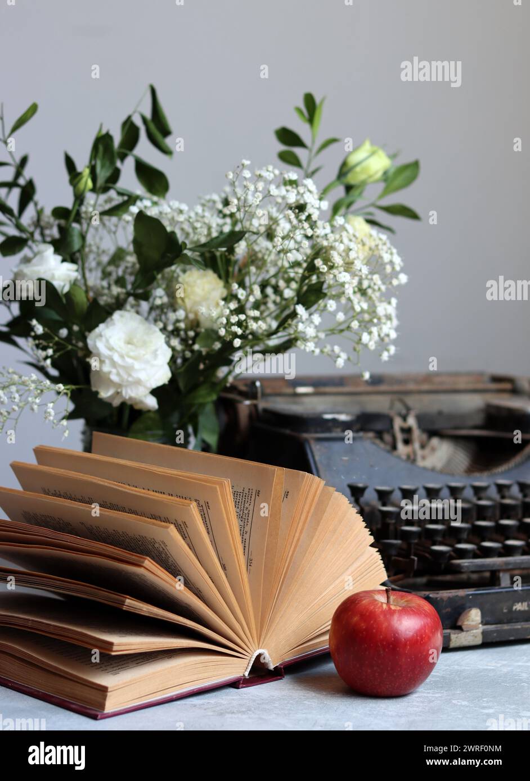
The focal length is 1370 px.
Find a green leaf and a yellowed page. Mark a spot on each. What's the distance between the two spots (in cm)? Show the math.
Green leaf: at (148, 240), depth ≈ 103.8 cm
Yellowed page: at (140, 508), depth ≈ 87.2 cm
Gap in the image plane ≈ 18.9 cm
Depth gap = 103.8 - 87.2 = 16.6 cm
Total distance = √(gap in the image plane² + depth gap²) = √(18.9² + 16.6²) = 25.2 cm
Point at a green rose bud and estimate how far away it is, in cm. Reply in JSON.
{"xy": [365, 164], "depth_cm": 117.1}
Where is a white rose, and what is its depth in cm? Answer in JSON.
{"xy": [129, 360], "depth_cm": 102.5}
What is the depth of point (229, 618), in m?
0.88
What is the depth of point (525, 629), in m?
0.98
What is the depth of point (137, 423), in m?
1.10
